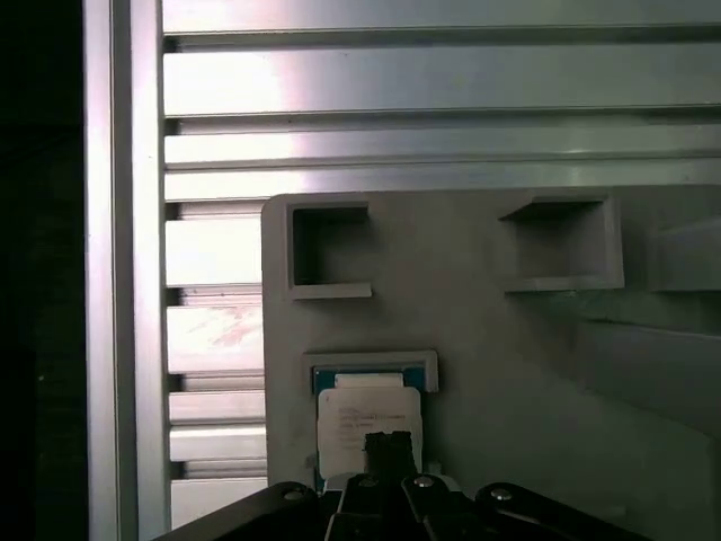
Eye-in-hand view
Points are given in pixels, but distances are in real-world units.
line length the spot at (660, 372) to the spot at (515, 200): 4 in.
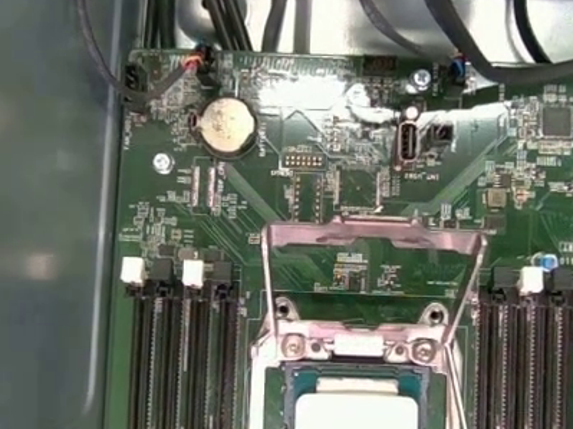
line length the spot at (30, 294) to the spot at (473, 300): 6 in.
